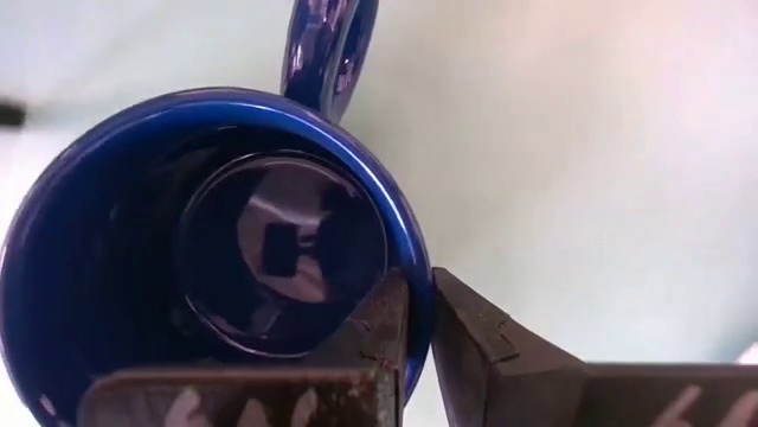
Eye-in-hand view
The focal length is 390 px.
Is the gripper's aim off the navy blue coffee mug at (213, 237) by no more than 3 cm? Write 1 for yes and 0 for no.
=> 0
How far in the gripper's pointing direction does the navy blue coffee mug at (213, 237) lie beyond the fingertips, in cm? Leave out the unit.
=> 2.6
